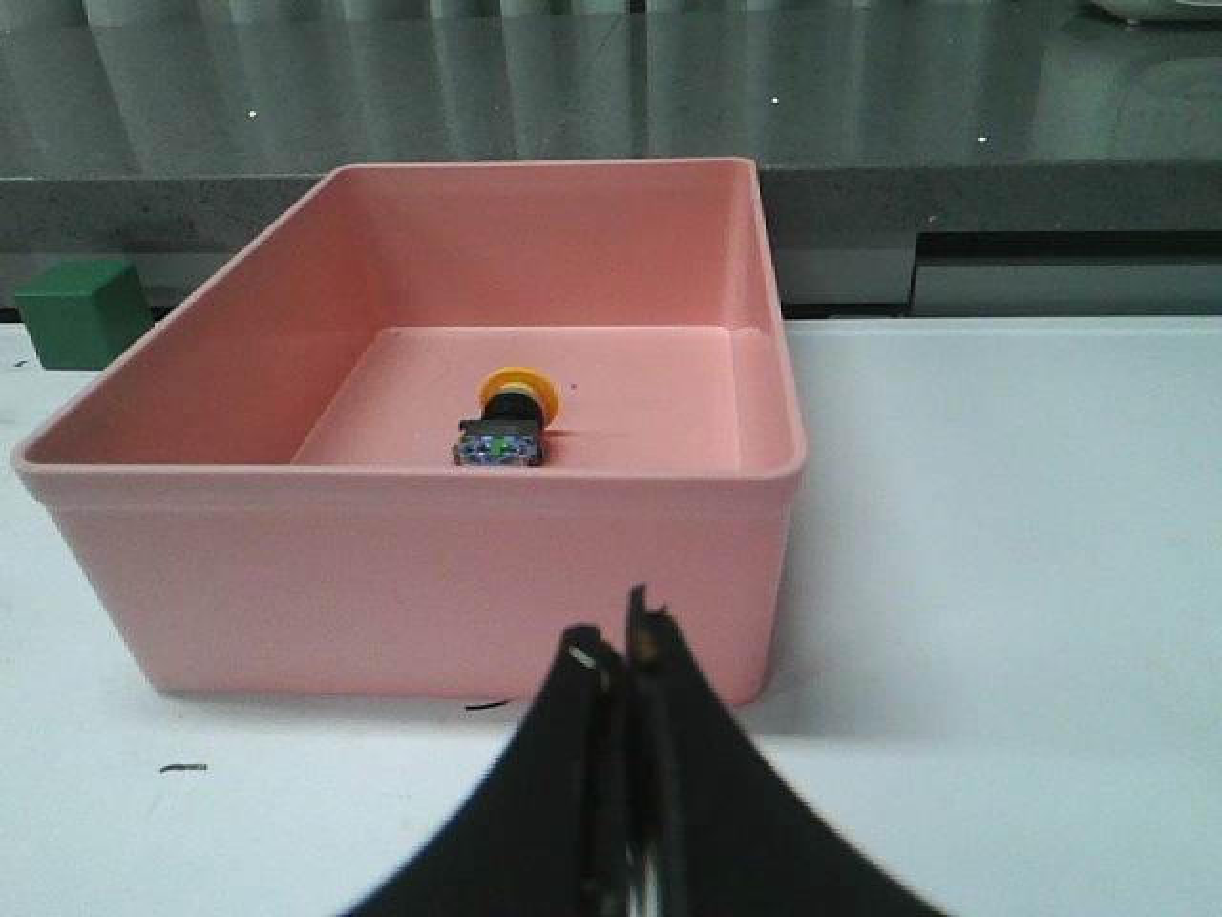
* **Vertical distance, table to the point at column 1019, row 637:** 0 cm
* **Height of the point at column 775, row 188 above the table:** 8 cm
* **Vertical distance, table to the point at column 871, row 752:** 0 cm
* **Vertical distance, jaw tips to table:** 16 cm
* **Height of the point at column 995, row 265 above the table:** 3 cm
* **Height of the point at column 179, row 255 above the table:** 4 cm
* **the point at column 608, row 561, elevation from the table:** 7 cm
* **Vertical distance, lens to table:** 25 cm
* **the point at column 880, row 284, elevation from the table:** 2 cm
